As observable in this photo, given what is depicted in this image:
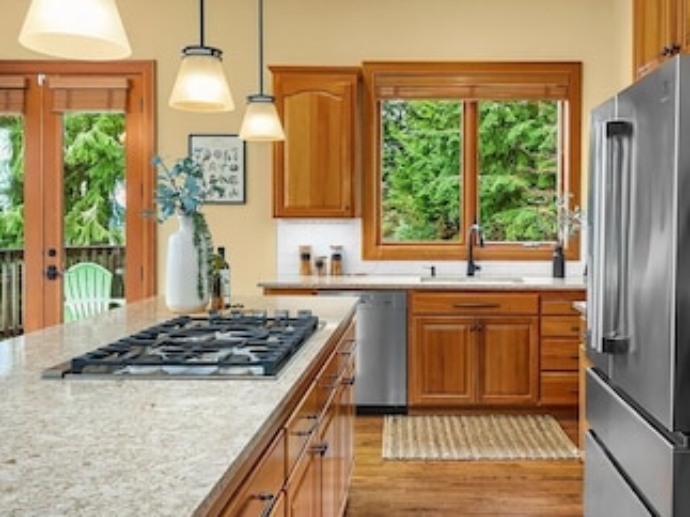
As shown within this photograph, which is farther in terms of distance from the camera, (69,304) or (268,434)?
(69,304)

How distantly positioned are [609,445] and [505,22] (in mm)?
4537

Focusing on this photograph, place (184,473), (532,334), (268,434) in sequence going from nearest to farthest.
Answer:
(184,473), (268,434), (532,334)

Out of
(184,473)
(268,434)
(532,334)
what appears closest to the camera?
(184,473)

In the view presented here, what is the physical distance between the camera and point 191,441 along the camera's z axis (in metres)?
1.40

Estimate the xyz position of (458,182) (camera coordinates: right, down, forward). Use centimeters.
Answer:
(82, -55, 662)

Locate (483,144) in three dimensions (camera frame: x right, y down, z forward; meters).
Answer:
(1.01, -0.82, 6.61)

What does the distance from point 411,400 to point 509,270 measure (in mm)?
1292

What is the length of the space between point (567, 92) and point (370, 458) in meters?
3.13

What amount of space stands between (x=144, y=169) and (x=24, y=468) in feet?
18.6

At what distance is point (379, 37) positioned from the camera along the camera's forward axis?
6.57 m

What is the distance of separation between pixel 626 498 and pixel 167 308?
2152 millimetres

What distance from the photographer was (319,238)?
6.62m

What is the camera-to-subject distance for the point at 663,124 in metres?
2.02

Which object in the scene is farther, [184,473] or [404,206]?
[404,206]

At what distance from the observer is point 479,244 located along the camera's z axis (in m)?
6.56

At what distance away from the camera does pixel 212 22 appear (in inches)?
260

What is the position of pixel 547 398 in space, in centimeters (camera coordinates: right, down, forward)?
(131, 90, 580)

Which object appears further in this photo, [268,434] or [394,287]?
[394,287]

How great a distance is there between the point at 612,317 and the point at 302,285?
370 cm

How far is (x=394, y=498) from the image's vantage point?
159 inches

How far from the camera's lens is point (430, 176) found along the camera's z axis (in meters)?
6.64

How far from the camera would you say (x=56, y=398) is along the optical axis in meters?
1.80
